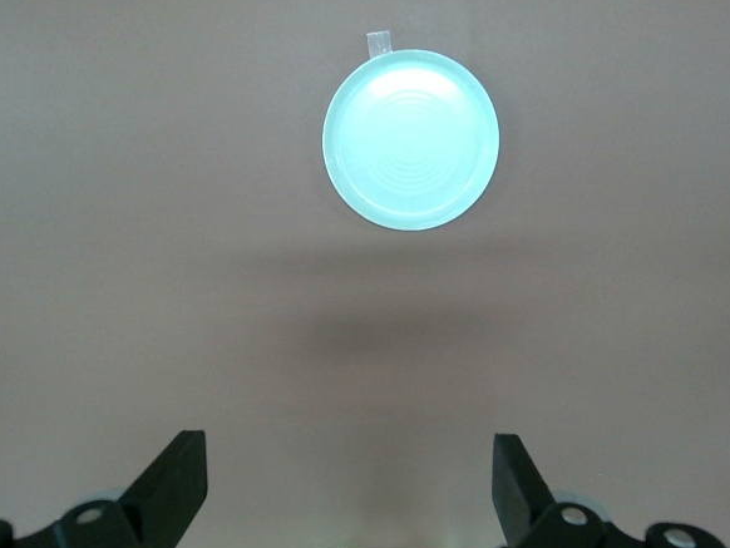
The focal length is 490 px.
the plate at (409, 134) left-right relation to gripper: right
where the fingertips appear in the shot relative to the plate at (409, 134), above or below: below
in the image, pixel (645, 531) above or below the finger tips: below
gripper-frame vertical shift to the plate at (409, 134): 0.16m up
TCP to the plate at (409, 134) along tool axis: 0.37m
